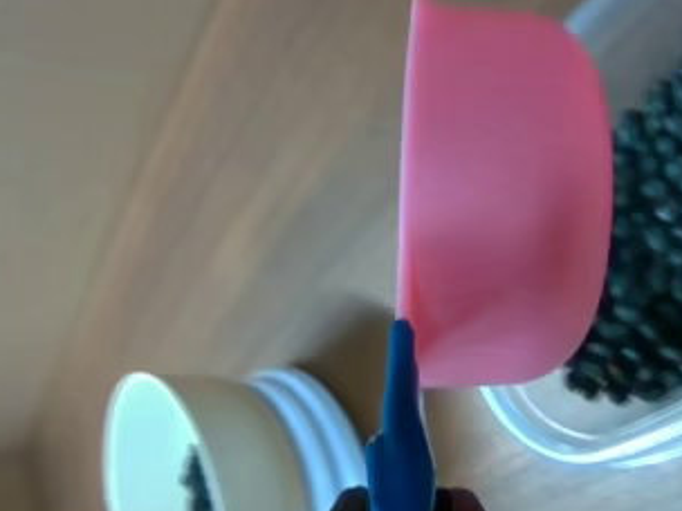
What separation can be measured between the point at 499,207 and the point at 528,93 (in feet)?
0.063

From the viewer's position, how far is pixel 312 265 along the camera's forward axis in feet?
1.513

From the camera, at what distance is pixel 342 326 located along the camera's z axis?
17.36 inches

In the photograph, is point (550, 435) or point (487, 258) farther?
point (550, 435)

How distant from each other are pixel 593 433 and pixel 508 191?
15.0 centimetres

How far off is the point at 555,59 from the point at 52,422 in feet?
3.295

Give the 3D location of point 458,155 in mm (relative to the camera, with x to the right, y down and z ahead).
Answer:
(17, -14, 104)

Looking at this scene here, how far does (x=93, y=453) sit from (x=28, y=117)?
44.5 centimetres

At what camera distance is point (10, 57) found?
524 mm

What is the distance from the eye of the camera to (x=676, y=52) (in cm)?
21.8

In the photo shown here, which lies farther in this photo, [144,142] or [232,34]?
[144,142]

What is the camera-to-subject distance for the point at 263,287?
0.514m

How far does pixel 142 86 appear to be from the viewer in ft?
1.950

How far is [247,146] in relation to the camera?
0.516 meters

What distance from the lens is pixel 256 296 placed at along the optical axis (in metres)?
0.524

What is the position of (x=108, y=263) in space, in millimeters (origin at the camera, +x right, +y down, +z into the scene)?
(-233, 8, 766)

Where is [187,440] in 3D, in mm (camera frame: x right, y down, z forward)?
(-100, 123, 496)

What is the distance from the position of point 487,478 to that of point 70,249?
0.539 metres

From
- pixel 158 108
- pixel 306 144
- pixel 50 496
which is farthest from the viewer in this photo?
pixel 50 496

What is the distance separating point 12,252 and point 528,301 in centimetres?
69.9

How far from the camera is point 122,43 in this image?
1.801 ft

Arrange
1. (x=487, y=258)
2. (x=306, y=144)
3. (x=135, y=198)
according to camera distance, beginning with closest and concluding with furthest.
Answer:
(x=487, y=258) → (x=306, y=144) → (x=135, y=198)
